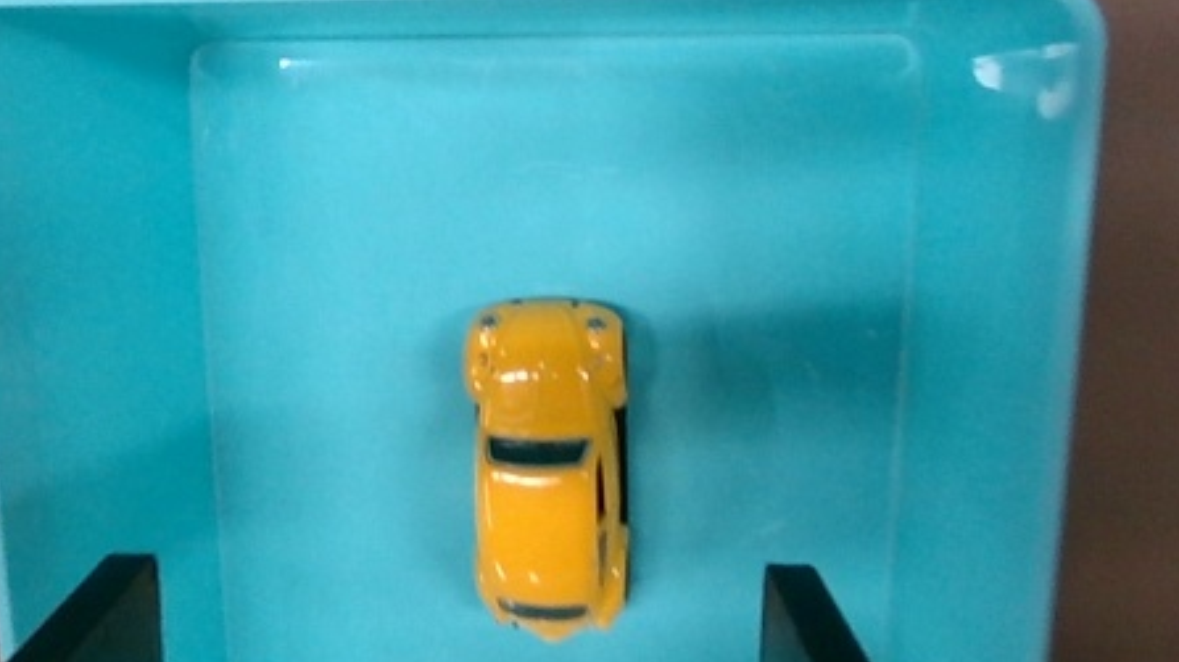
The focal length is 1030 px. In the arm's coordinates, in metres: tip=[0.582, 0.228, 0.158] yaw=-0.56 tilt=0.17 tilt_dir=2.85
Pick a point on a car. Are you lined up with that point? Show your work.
Car: pixel (547, 357)
Spot straight below the gripper: (565, 392)
Offset right in the picture ~ -0.006 m
Offset up in the picture ~ 0.009 m
Picture right, in the arm's axes = (cos(yaw), sin(yaw)) = (cos(-0.56), sin(-0.56)) = (0.847, -0.531)
Picture up, in the arm's axes = (-sin(yaw), cos(yaw)) = (0.531, 0.847)
Move = offset right * picture right + offset up * picture up = -0.006 * (0.847, -0.531) + 0.009 * (0.531, 0.847) = (0.000, 0.011) m
Goal = tip + move = (0.582, 0.228) + (0.000, 0.011) = (0.582, 0.239) m
Length of the move = sqrt(0.000**2 + 0.011**2) = 0.011 m
Lined up (within 0.02 m)? 0.011 < 0.02, so yes
